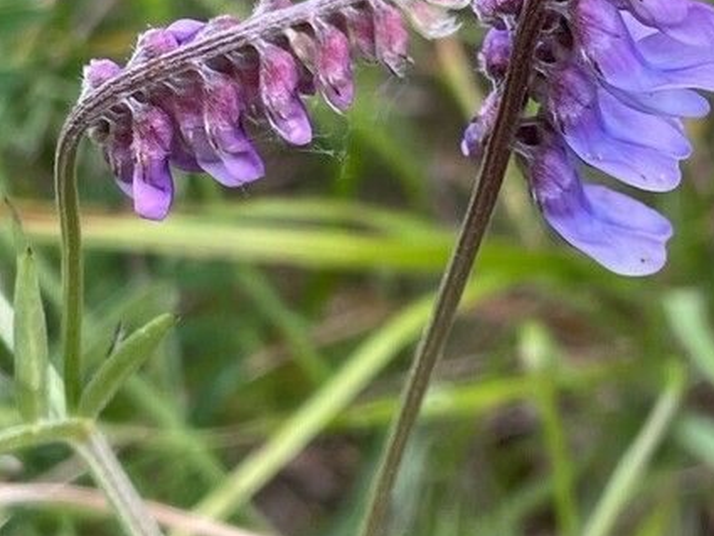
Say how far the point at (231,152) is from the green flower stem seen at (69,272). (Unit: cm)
2.2 centimeters
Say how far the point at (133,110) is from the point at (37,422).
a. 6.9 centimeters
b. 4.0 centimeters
b
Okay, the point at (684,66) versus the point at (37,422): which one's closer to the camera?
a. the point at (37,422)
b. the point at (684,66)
b
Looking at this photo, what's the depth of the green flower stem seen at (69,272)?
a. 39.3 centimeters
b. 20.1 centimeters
b
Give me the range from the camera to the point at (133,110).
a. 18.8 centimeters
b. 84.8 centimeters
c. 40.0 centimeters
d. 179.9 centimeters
a
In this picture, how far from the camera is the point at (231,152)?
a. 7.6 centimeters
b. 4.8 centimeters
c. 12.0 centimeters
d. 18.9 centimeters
d
